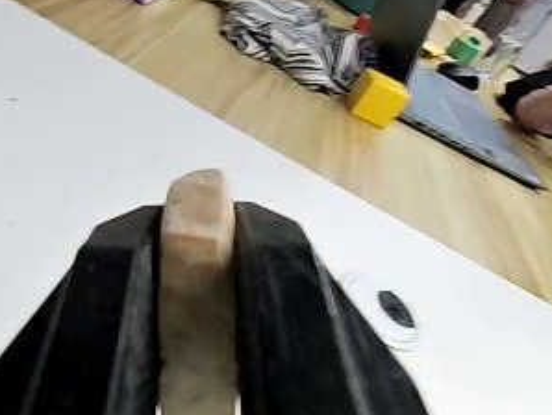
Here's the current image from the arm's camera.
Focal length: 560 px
Q: Say whether point (95, 302) is located less than 110 mm from the camera that shot this.
A: Yes.
Q: Depth of point (460, 75) from the viewer?
A: Point (460, 75) sits about 1055 mm away.
Q: Which is farther out, point (499, 152) or point (352, 323)?
A: point (499, 152)
Q: Say the depth of point (478, 251).
A: Depth: 553 mm.
Q: Please tell me the depth of point (175, 69) as seen from the camera.
A: The camera is 506 mm from point (175, 69).
